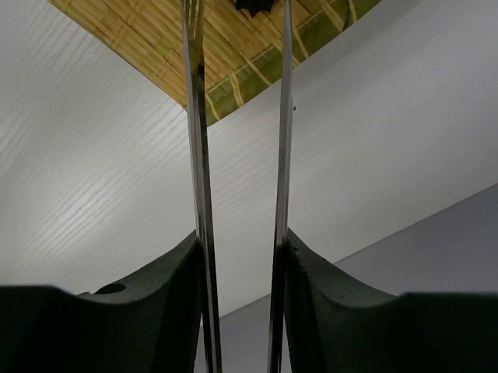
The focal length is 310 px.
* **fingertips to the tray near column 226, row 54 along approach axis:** 0.075 m
